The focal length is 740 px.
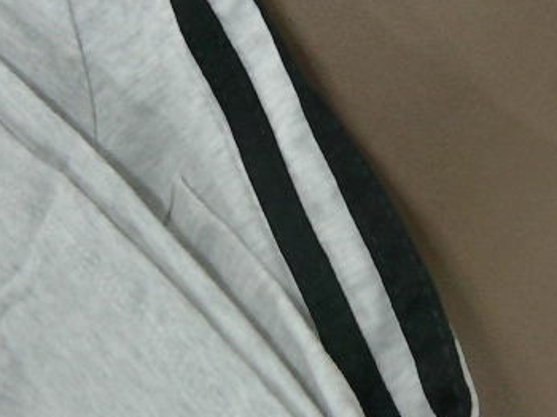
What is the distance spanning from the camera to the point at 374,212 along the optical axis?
0.201 m

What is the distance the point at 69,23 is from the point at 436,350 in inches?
5.53

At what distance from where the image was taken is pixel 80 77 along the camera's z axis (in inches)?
8.75

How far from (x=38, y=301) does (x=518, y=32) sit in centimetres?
16.0

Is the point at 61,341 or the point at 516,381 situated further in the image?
the point at 61,341

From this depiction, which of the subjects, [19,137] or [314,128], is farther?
[19,137]

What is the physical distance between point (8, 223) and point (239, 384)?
0.277 feet

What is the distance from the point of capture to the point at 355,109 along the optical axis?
0.674ft

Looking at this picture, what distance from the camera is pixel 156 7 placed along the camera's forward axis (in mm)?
212

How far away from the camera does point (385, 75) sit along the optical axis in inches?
7.96

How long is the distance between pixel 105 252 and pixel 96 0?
73mm

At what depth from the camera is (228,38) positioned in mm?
210

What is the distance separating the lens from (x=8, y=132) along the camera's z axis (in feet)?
0.744

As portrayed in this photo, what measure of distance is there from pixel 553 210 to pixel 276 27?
0.093 meters

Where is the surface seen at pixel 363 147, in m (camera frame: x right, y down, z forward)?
(0.024, -0.017, 0.207)

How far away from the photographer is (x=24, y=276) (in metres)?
0.231

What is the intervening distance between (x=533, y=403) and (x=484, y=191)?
2.42 inches

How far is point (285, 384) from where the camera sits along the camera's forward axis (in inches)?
8.13

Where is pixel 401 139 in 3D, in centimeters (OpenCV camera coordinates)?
(3.5, -1.9, 20.4)

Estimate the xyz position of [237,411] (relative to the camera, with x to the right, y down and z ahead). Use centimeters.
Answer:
(-1.1, 5.6, 21.3)
